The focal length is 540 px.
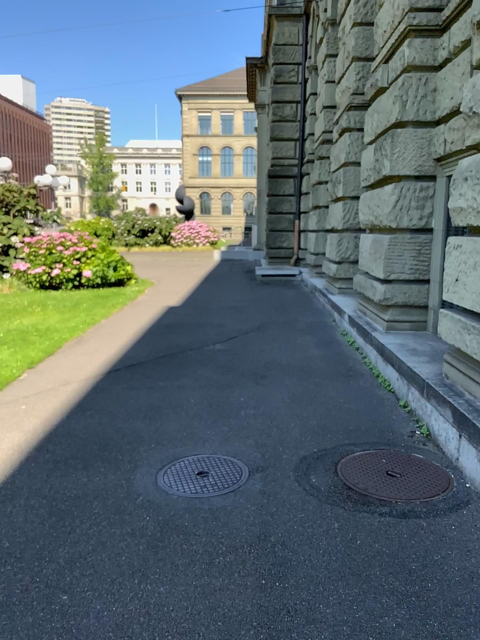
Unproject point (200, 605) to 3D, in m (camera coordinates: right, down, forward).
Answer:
(-0.15, 1.14, 2.10)

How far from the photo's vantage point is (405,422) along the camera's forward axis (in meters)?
3.88

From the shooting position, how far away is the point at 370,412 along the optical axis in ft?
13.4

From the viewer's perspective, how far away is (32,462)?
333cm

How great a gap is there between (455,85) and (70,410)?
415cm

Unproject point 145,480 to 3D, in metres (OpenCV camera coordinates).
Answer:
(-0.54, 0.96, 3.09)

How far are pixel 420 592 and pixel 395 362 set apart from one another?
2.49 m

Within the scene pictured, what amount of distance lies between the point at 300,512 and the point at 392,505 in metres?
0.49

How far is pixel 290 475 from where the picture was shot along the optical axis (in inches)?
123

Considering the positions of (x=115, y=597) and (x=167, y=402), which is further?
(x=167, y=402)

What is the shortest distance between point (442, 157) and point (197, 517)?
12.3 feet

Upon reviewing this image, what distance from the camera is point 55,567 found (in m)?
2.33

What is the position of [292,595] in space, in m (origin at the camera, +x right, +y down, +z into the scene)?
(0.21, 1.12, 2.14)

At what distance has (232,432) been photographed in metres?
3.76

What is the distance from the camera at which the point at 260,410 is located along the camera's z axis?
4.16 metres

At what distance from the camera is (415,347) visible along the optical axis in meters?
4.53

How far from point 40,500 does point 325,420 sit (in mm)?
2020

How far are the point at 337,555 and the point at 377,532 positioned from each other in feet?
0.90

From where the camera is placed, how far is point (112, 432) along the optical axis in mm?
3771
